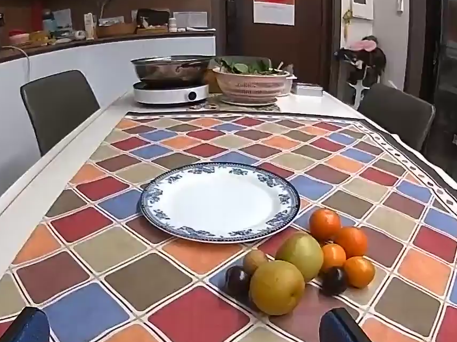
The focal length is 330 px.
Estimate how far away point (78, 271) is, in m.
0.346
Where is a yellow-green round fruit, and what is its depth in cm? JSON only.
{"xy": [278, 286], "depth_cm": 26.4}
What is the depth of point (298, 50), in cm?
229.6
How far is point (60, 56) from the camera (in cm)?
160.6
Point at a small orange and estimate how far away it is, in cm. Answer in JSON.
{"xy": [358, 269], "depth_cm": 29.5}
